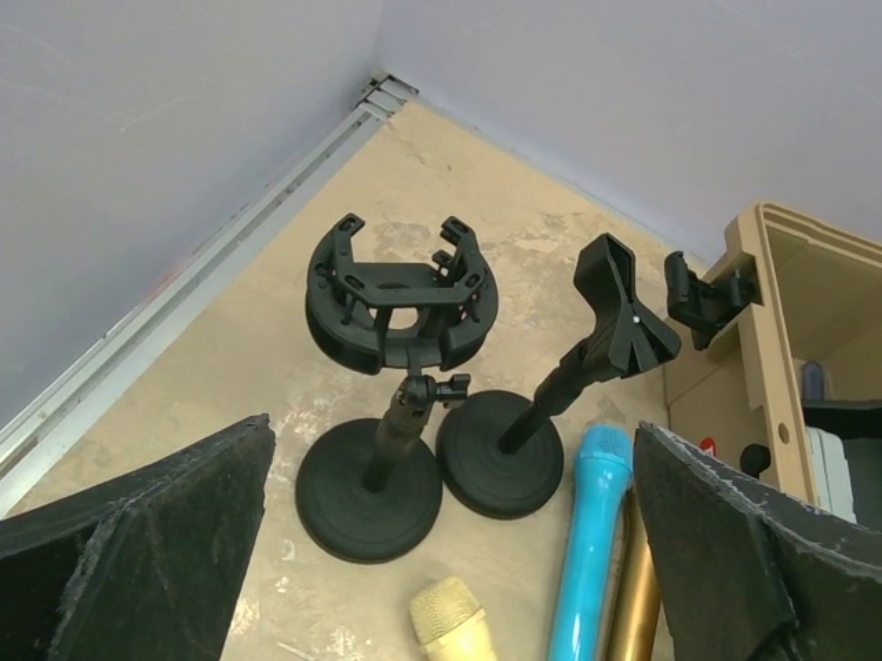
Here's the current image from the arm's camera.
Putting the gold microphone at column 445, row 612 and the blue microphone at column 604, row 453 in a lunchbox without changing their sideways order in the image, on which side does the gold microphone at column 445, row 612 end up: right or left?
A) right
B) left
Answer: B
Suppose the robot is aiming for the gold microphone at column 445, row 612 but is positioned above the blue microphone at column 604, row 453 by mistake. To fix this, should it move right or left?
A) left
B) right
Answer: A
